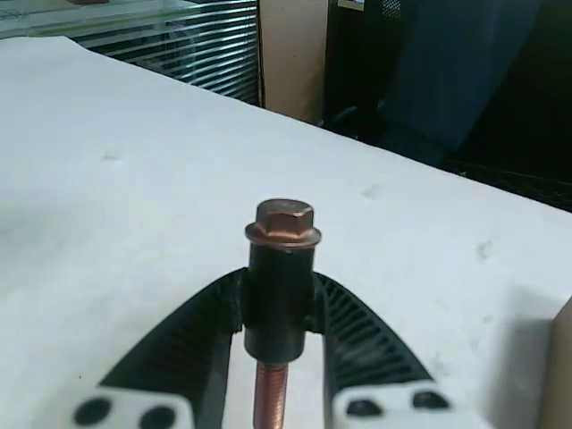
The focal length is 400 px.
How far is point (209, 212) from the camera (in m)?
0.346
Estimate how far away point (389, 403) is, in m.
0.081
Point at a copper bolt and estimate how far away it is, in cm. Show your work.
Location: (271, 375)
Edge pixels: (254, 395), (285, 397)
Apparent size = √((285 - 254)² + (397 - 395)²) = 31 px
Physical size ≈ 1.0 cm
Distance from the camera = focal length · physical size / apparent size = 400 · 1.0 / 31 = 12.9 cm
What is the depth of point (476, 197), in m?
0.386
